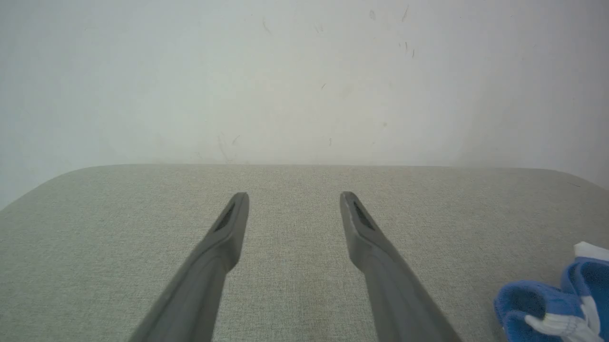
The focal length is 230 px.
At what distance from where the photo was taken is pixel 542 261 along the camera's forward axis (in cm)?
24.2

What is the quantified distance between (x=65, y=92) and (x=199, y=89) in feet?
0.98

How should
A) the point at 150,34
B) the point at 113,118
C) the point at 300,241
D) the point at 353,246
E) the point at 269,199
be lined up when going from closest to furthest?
the point at 353,246 < the point at 300,241 < the point at 269,199 < the point at 150,34 < the point at 113,118

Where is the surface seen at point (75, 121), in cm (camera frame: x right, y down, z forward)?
(-53.5, -14.0, 51.7)

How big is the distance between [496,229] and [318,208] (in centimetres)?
22.6

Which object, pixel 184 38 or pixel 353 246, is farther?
pixel 184 38

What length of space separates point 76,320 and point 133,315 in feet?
0.15

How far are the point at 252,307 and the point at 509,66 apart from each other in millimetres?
679

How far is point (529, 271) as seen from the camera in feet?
0.76

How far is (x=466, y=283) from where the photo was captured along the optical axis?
0.717ft

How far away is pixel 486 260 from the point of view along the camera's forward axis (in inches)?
9.52

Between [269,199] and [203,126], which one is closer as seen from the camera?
[269,199]

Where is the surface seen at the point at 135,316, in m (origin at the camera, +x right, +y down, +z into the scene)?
(-0.140, 0.112, 0.185)

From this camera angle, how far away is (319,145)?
0.57 m

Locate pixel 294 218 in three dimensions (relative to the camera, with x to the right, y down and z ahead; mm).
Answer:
(-12, 46, 291)

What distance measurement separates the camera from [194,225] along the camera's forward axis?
275 mm

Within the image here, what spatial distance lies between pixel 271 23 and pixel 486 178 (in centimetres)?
49.1

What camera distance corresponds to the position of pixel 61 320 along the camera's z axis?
17.8 centimetres

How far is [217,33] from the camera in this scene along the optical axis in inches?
17.33

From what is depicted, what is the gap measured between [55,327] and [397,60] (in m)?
0.62

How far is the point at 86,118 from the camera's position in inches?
20.28

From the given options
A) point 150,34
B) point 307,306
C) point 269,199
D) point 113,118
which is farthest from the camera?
point 113,118

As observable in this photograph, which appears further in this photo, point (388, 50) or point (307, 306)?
point (388, 50)
